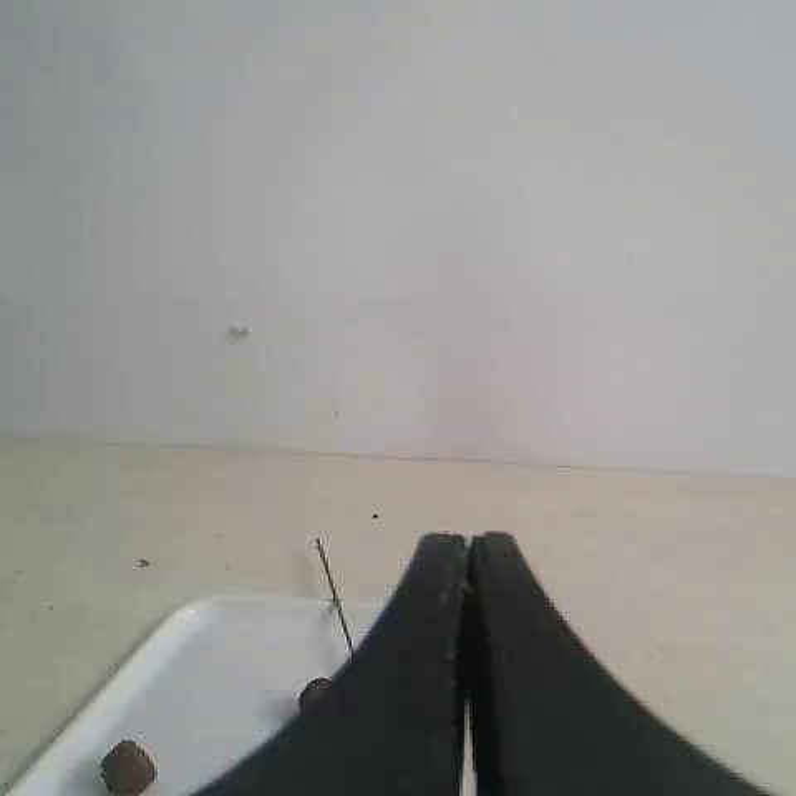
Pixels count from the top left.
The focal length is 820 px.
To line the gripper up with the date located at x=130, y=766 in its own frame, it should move 15 cm to the left and 23 cm down.
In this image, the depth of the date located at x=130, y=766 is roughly 38 cm.
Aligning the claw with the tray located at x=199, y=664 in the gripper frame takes 15 cm to the left and 25 cm down.
